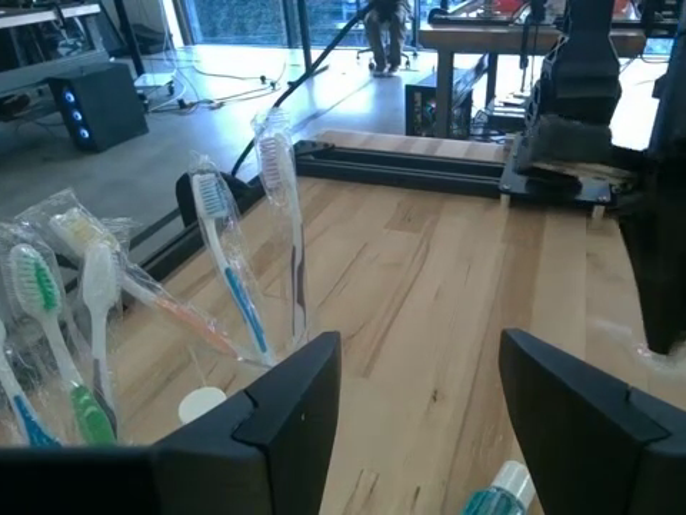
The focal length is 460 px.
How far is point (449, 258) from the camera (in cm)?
48.4
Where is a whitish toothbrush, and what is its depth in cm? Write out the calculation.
Location: (102, 269)
Edge pixels: (100, 241), (100, 405)
Span in pixels = 405 - 241 = 164 px
True span: about 7.6 cm
Depth = focal length * true span / span in pixels = 460 * 7.6 / 164 = 21.3 cm
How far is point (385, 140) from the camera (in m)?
0.76
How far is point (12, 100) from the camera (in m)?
3.16
